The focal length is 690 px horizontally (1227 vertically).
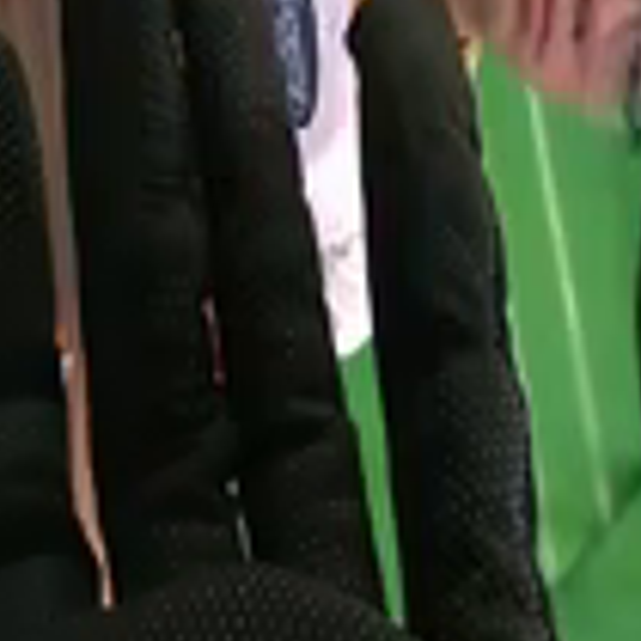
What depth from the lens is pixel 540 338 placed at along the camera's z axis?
1.354 meters

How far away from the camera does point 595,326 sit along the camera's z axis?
137.0 centimetres

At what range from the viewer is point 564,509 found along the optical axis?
1.355 meters

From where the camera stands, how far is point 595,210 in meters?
1.365

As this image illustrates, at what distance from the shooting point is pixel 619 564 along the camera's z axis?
4.418 feet

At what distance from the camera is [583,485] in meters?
1.354

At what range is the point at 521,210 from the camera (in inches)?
53.16

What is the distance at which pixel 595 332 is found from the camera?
1.370 metres

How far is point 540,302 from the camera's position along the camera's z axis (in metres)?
1.353
